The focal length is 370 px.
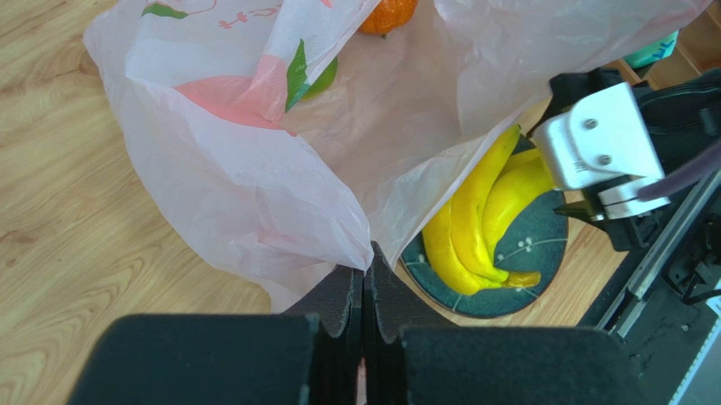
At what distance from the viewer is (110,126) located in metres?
0.33

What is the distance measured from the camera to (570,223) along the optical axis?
444 millimetres

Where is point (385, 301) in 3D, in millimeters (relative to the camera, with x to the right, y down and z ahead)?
(5, 23, 89)

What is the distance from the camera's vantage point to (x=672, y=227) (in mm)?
489

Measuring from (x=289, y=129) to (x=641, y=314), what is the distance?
481 millimetres

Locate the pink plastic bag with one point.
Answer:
(254, 185)

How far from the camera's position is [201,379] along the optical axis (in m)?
0.03

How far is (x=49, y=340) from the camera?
0.995 feet

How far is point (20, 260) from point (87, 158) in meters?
0.10

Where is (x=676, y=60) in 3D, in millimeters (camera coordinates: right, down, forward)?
(401, -188, 466)

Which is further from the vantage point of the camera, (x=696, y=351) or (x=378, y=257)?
(x=696, y=351)

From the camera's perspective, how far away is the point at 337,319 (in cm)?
7.6

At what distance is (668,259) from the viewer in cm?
47.1

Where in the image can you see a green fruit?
(328, 74)

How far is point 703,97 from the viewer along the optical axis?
211 millimetres

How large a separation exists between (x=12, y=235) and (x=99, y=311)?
0.10 metres

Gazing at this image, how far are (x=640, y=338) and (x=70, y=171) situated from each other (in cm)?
64.5

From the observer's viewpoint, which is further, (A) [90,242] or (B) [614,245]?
(A) [90,242]

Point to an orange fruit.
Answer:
(385, 13)

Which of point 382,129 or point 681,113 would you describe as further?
point 382,129
